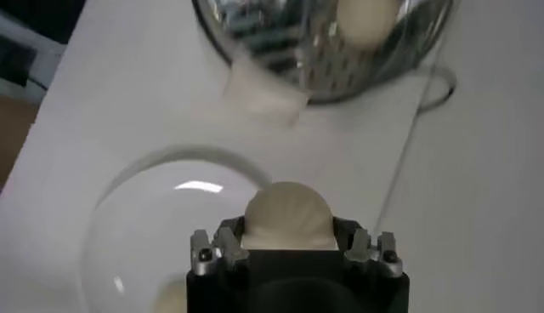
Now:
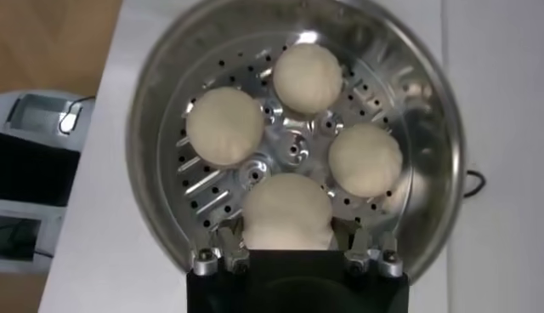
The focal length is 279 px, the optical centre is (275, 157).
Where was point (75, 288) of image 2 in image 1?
[86, 75]
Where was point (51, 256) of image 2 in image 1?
[45, 88]
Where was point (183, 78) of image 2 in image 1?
out of view
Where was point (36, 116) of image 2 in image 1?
out of view
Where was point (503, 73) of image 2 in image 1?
[508, 18]
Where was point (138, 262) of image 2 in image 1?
[145, 72]
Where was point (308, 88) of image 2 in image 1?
out of view
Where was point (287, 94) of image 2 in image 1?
out of view
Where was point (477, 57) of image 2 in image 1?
out of view
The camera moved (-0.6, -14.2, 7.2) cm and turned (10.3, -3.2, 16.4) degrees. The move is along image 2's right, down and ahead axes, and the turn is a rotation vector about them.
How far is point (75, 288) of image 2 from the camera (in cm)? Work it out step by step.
Match in image 1: (86, 75)
Lens distortion: small
Corrected for the turn = (86, 75) rotated by (-10.3, 3.2, -16.4) degrees = (103, 179)
Parallax in y = 179 - 288 = -109 px
Pixels from centre = 179 - 157 = 22 px
Depth = (focal length * move down - pixels from centre * move ahead) / parallax = (279 * (-14.2) - 22 * 7.2) / (-109) = (-3961.8 - 158.4) / (-109) = -4120.2 / (-109) = 37.8 cm
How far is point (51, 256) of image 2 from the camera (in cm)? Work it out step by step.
Match in image 1: (45, 88)
Lens distortion: small
Corrected for the turn = (45, 88) rotated by (-10.3, 3.2, -16.4) degrees = (69, 202)
Parallax in y = 202 - 256 = -54 px
Pixels from centre = 202 - 157 = 45 px
Depth = (focal length * move down - pixels from centre * move ahead) / parallax = (279 * (-14.2) - 45 * 7.2) / (-54) = (-3961.8 - 324) / (-54) = -4285.8 / (-54) = 79.4 cm
